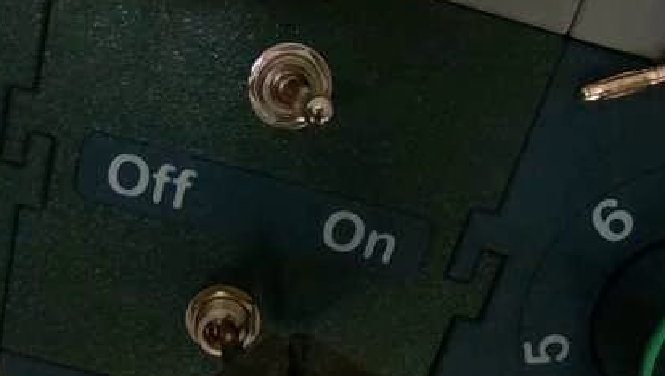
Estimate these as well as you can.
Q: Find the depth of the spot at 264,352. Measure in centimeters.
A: Roughly 12.5 centimeters
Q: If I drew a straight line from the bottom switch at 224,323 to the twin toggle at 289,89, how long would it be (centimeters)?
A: Roughly 5.3 centimeters
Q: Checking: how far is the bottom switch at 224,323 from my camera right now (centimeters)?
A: Roughly 14.9 centimeters
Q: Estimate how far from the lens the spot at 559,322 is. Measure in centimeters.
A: Roughly 15.9 centimeters
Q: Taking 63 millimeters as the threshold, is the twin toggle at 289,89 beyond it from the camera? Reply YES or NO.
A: YES
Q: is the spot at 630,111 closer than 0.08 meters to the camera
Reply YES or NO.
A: NO
